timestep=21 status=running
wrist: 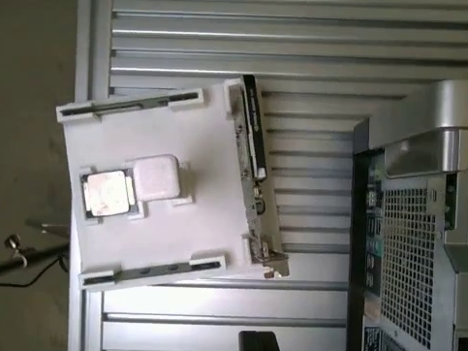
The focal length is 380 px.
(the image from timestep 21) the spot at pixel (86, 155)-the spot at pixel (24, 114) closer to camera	the spot at pixel (86, 155)
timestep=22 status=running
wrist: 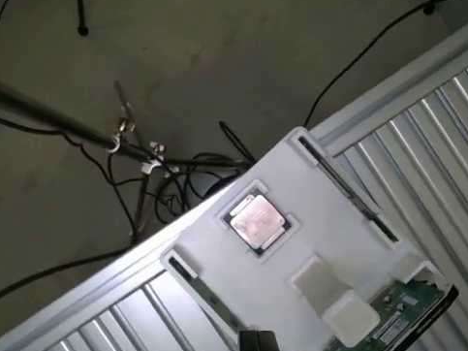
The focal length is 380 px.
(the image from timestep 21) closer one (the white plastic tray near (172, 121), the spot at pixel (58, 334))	the white plastic tray near (172, 121)
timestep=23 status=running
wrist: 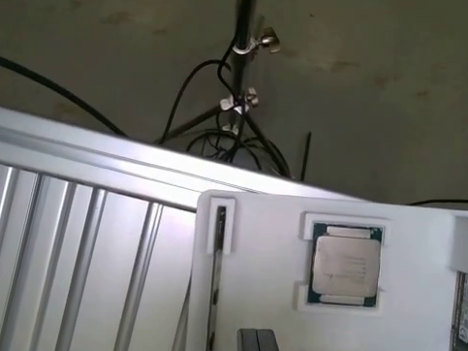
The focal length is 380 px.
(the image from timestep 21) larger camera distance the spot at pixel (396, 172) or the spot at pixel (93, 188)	the spot at pixel (93, 188)
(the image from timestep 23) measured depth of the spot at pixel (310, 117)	113 centimetres
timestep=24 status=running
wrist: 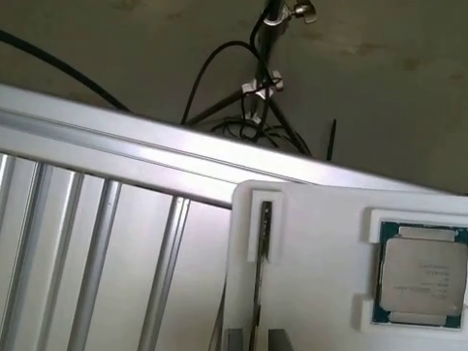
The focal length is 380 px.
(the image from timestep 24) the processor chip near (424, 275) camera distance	19 centimetres
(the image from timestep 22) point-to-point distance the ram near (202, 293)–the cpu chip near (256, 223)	8 centimetres
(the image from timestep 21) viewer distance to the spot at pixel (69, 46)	129 centimetres
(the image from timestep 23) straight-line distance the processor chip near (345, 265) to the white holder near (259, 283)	6 centimetres
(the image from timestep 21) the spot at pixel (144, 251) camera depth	39 centimetres
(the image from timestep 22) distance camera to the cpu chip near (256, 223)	37 centimetres
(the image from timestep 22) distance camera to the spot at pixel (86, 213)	122 centimetres
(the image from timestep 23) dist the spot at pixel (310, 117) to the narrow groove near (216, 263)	94 centimetres
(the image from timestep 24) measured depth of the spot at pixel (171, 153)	21 centimetres
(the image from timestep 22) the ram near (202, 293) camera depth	36 centimetres
